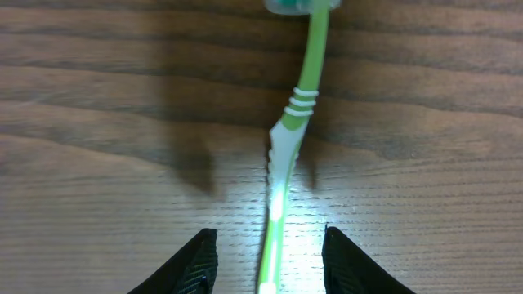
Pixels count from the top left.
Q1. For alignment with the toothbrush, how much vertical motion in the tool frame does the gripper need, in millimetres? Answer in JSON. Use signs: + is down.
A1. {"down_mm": -36}

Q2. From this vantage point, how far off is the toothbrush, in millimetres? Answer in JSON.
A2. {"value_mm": 93}

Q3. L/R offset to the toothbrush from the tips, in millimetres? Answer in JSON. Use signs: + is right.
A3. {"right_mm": 9}

